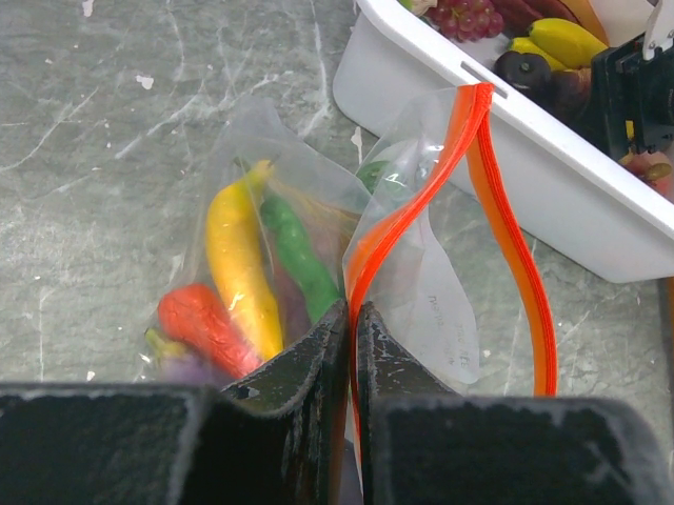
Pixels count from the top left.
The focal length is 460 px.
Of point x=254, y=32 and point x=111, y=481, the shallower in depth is point x=111, y=481.
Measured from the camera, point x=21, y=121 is 0.327 meters away.
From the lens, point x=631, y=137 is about 0.388 meters away.
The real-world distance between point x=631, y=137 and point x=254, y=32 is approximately 0.352 meters.
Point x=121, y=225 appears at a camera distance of 0.330 meters.
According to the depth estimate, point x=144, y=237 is 0.333 meters from the camera.
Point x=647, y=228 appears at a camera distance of 0.348 meters.
